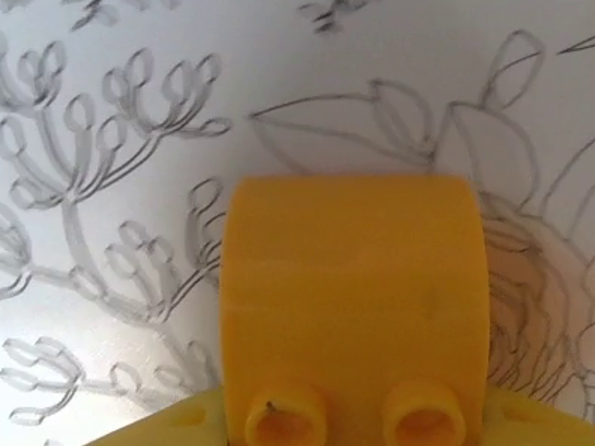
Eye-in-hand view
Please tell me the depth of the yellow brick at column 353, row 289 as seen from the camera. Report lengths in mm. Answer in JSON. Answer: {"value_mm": 69}
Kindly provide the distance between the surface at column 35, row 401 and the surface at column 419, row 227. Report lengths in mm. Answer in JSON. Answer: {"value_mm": 73}
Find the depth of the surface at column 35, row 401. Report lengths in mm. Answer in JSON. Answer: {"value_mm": 103}
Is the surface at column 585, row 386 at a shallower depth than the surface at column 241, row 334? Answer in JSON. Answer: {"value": false}
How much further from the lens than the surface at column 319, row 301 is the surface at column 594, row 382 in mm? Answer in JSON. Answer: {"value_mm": 21}
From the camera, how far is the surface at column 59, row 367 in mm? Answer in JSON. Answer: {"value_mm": 100}
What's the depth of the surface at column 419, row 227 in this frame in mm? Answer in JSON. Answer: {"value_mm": 72}
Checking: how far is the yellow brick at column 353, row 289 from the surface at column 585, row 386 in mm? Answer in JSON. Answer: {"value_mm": 48}
